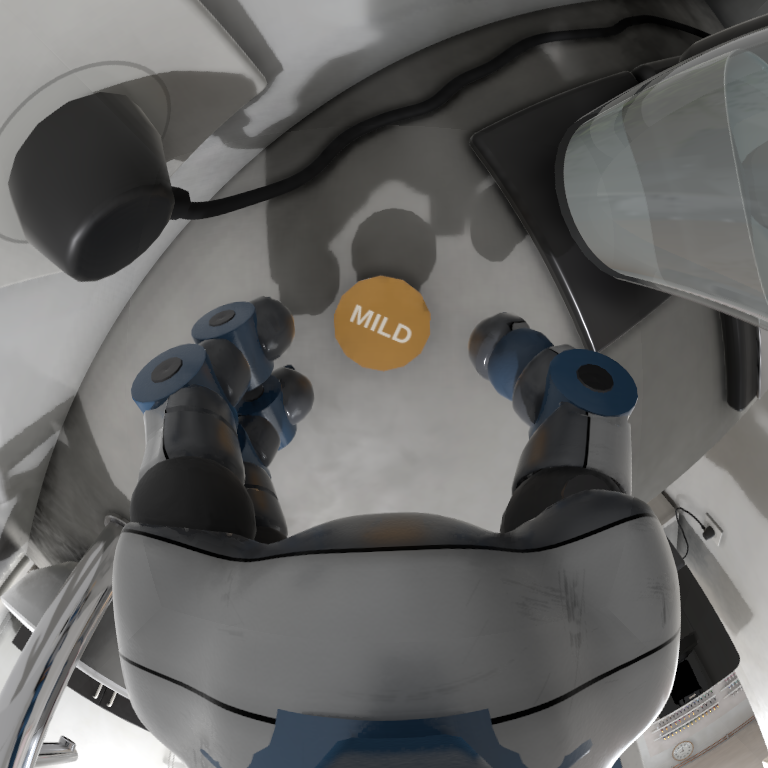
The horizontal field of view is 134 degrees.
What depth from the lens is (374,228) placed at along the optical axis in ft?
0.433

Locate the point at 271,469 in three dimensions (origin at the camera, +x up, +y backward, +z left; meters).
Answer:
(-0.051, -0.183, 0.067)

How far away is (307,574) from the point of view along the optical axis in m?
0.031

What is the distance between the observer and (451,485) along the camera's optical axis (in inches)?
7.30

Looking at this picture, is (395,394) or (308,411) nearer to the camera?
(308,411)

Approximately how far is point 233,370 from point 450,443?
12.5cm

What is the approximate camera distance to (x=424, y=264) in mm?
138

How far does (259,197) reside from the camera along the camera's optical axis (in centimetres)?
10.4

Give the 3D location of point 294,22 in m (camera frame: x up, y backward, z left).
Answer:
(0.101, -0.049, 0.025)

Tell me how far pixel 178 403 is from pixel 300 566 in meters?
0.046

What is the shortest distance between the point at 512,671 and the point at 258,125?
160 mm

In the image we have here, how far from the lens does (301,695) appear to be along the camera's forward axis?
2.0cm

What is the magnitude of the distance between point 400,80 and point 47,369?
0.222 meters

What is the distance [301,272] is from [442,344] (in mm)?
73

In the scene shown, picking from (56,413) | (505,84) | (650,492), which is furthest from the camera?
(650,492)

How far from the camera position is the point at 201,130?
0.211ft

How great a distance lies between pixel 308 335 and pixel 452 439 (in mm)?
92

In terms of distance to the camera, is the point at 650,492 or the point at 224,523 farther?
the point at 650,492

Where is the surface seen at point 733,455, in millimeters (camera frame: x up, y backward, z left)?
(-140, -370, -683)

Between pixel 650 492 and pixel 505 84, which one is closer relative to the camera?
pixel 505 84

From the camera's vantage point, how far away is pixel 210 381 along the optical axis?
7.3 centimetres

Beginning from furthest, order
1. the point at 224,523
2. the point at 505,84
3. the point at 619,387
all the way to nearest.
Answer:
the point at 505,84, the point at 619,387, the point at 224,523

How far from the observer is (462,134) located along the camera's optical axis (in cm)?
11.3
